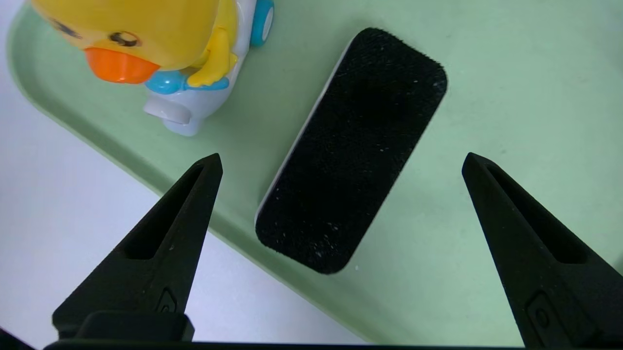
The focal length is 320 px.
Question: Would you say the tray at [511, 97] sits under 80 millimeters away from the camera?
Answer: nope

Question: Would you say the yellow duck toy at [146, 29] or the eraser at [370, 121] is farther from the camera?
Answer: The eraser lies farther out.

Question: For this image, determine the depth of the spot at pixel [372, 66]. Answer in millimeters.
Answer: Maybe 153 millimeters.

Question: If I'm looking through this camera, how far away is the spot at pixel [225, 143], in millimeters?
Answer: Estimated at 188 millimeters.

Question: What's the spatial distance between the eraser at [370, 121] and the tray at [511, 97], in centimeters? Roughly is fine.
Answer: ~10 centimeters

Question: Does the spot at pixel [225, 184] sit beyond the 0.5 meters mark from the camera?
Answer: nope

